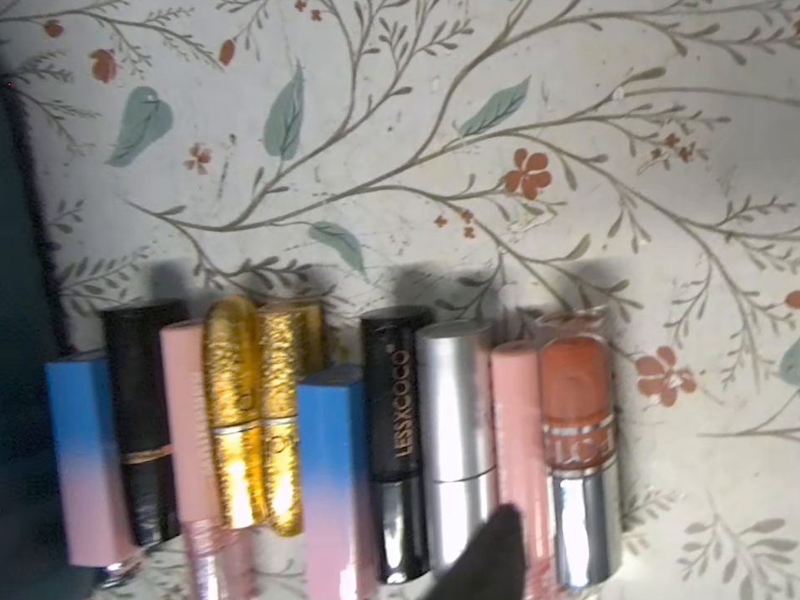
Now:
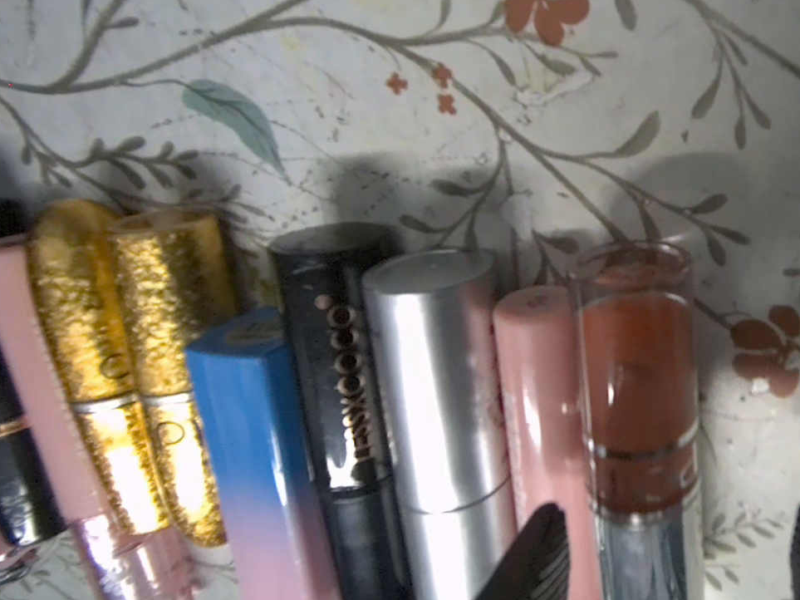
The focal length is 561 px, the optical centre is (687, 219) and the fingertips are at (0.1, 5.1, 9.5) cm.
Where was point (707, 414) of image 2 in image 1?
[623, 420]
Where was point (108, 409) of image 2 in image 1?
[235, 432]
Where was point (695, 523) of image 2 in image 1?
[611, 486]
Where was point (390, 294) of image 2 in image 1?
[434, 338]
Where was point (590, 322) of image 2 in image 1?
[549, 353]
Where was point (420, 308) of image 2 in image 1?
[451, 347]
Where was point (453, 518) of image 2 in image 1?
[460, 486]
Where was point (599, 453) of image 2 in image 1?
[552, 433]
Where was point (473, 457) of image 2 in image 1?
[475, 446]
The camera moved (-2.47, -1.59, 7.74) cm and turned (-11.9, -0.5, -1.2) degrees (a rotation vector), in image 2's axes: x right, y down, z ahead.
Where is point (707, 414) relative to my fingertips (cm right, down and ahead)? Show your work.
Match in image 1: (623, 420)
Lens distortion: small
With the camera's turn undone = (623, 420) rotated by (11.9, 0.5, 1.2) degrees = (628, 295)
Parallax in y = 295 - 414 = -119 px
Pixels from centre = 295 - 219 = 76 px
Depth = (focal length * move down - pixels from centre * move ahead) / parallax = (561 * (-1.59) - 76 * 7.74) / (-119) = (-891.99 - 588.24) / (-119) = -1480.23 / (-119) = 12.4 cm
Right of the camera ~ 0.4 cm
Down from the camera ~ 4.0 cm
From the fingertips = (right, down, depth) - fingertips = (0.4, 4.0, 12.4) - (0.1, 5.1, 9.5) = (0.3, -1.1, 2.9) cm
Would closing now pinch that exact spot? no
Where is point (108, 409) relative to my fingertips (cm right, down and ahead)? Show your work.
Match in image 1: (235, 432)
Lens distortion: small
With the camera's turn undone = (235, 432) rotated by (11.9, 0.5, 1.2) degrees = (263, 297)
Parallax in x = 263 - 108 = 155 px
Pixels from centre = 263 - 687 = -424 px
Depth = (focal length * move right - pixels from centre * move ahead) / parallax = (561 * (-2.47) - (-424) * 7.74) / 155 = (-1385.67 - (-3281.76)) / 155 = 1896.09 / 155 = 12.2 cm
Right of the camera ~ -12.6 cm
Down from the camera ~ 3.9 cm
From the fingertips = (right, down, depth) - fingertips = (-12.6, 3.9, 12.2) - (0.1, 5.1, 9.5) = (-12.7, -1.2, 2.7) cm
Would closing now pinch that exact spot? no
